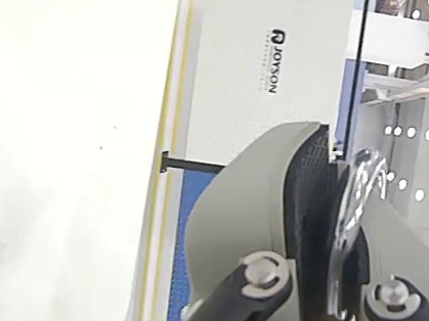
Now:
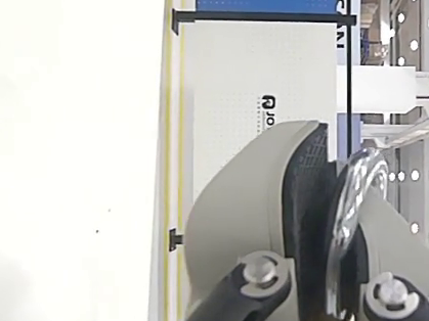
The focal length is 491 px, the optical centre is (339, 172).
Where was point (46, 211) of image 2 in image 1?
[55, 120]
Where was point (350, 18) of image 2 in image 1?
out of view
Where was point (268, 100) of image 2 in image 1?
[278, 35]
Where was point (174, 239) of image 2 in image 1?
[166, 161]
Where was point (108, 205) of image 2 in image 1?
[114, 123]
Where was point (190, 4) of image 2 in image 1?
out of view
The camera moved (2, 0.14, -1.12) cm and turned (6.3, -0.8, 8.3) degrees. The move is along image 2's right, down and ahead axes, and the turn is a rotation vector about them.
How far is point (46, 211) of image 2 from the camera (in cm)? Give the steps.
In image 1: (55, 120)
Lens distortion: too large to triangulate
Estimated depth ≈ 36.3 cm
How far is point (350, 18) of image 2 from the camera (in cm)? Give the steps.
In image 1: out of view, so can't triangulate
Estimated depth ≈ 321.2 cm
